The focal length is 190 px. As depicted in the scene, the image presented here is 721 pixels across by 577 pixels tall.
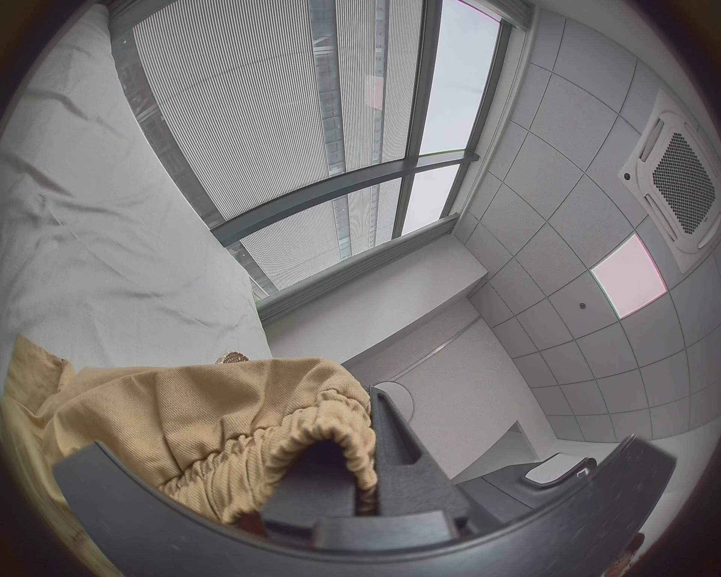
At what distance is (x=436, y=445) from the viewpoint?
6.803ft

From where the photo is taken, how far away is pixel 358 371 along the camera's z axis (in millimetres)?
2481

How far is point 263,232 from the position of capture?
4.216 feet

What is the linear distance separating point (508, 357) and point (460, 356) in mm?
917

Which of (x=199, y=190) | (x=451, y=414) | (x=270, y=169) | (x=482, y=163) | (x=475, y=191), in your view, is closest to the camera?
(x=199, y=190)

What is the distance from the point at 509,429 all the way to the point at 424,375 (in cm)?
180.3

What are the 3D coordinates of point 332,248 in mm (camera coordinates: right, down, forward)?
(-263, -390, 1848)

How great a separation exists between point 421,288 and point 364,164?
1486mm

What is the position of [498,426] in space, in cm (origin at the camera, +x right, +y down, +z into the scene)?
(204.1, 202.5, 211.5)

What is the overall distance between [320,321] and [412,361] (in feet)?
4.661

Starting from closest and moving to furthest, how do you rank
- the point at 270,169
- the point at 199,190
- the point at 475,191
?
the point at 199,190
the point at 270,169
the point at 475,191

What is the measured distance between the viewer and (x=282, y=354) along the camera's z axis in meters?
1.897

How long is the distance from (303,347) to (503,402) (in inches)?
117.17

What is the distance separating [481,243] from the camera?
2.256 meters

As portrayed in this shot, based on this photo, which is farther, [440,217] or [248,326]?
[440,217]

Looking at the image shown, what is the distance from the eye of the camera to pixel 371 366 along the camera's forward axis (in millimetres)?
2520

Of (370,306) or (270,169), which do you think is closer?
(270,169)

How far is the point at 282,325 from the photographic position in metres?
2.023

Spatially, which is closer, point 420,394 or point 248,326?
point 248,326

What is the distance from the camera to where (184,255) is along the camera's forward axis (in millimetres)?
613

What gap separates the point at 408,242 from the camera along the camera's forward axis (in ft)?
7.381

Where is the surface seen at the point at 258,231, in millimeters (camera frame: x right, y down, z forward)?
(-722, -411, 1252)

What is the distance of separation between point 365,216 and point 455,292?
1420 mm
